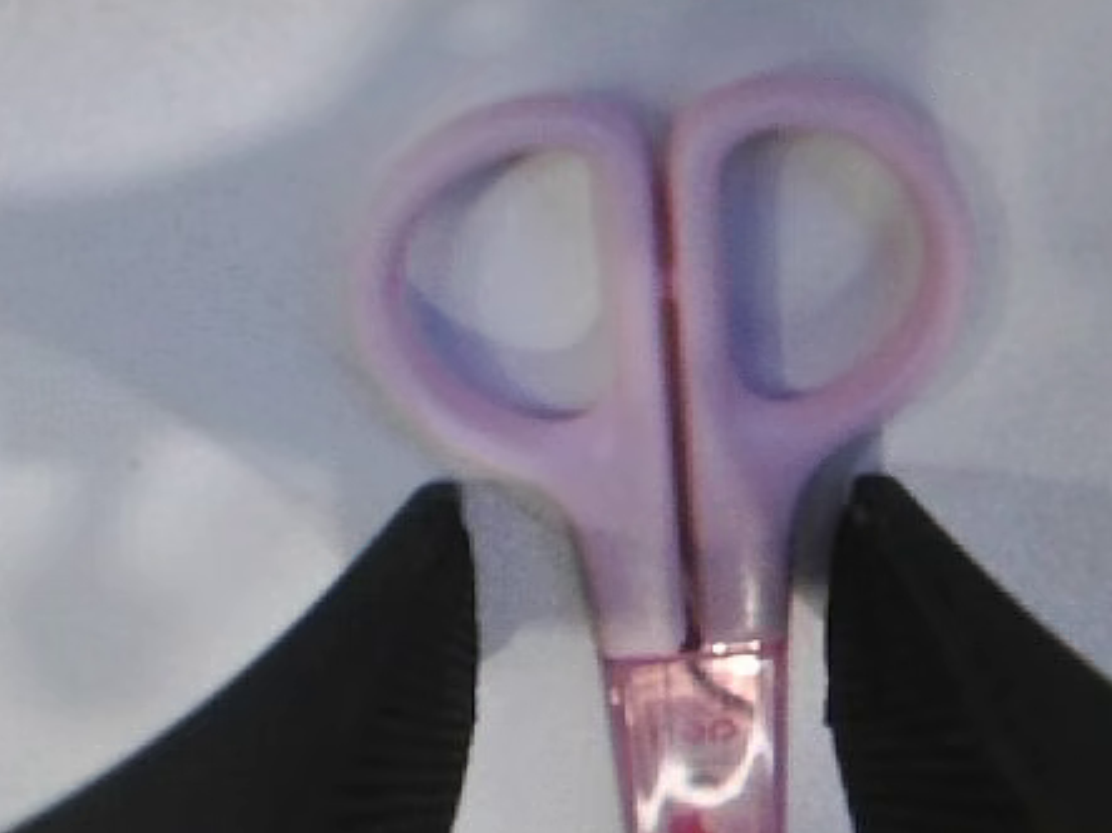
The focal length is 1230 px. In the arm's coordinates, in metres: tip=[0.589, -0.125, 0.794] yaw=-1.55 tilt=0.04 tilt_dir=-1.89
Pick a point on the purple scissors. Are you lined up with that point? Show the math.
Purple scissors: pixel (666, 332)
Going straight down, the gripper lands at: (645, 514)
Error right in the picture ≈ 0.002 m
Error up in the picture ≈ 0.021 m
Picture right, in the arm's axes = (cos(yaw), sin(yaw)) = (cos(-1.55), sin(-1.55)) = (0.021, -1.000)
Picture up, in the arm's axes = (-sin(yaw), cos(yaw)) = (1.000, 0.021)
Move = error right × picture right + error up × picture up = 0.002 × (0.021, -1.000) + 0.021 × (1.000, 0.021) = (0.021, -0.002) m
Target = tip + move = (0.589, -0.125) + (0.021, -0.002) = (0.610, -0.127) m
Distance to move = √(0.021² + (-0.002)²) = 0.021 m
Lined up (within 0.02 m)? 0.021 ≥ 0.02, so no
